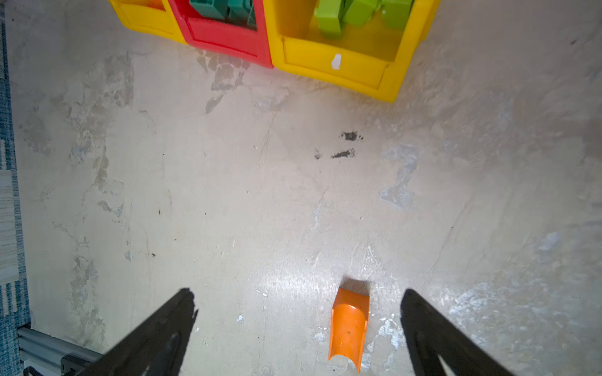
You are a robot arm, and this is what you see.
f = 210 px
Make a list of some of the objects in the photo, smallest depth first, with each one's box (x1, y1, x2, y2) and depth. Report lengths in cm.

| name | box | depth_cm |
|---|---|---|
| yellow plastic bin | [264, 0, 441, 102] | 16.3 |
| orange plastic block | [328, 288, 369, 373] | 19.6 |
| red plastic bin | [169, 0, 273, 68] | 21.0 |
| yellow plastic bin | [109, 0, 186, 44] | 25.0 |

